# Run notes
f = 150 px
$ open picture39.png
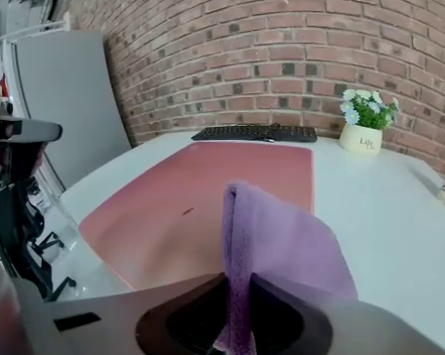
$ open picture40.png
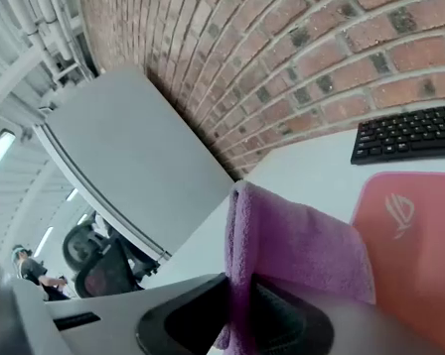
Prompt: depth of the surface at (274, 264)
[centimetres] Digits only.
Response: 9.1

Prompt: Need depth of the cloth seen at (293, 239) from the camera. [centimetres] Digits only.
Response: 9.9

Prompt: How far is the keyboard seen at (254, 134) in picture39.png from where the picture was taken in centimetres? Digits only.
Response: 47.6

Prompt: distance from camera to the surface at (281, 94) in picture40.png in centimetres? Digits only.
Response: 35.7

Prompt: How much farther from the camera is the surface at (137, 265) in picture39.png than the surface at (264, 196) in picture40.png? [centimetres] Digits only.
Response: 4.3

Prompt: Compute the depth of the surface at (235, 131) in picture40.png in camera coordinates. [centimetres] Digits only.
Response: 61.2

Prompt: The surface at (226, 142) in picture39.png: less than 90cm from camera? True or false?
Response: true

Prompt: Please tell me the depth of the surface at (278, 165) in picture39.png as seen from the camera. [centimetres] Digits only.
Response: 30.6

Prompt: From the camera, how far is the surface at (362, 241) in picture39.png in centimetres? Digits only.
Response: 12.3

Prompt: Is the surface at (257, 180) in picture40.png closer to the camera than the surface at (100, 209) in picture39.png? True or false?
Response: false

